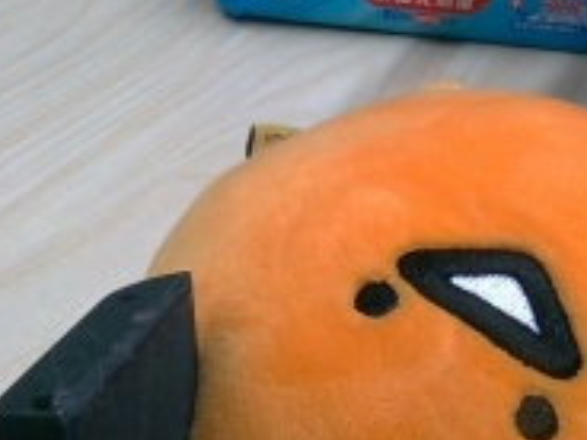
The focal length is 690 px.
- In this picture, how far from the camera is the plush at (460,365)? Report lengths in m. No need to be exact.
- 0.09 m from the camera.
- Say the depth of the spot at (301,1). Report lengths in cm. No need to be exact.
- 33 cm or so.
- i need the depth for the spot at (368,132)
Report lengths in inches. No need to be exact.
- 4 in.
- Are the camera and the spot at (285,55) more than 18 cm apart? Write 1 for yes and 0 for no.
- 1
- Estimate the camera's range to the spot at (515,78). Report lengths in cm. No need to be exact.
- Close to 32 cm.
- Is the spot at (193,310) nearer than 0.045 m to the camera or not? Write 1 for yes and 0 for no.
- 0
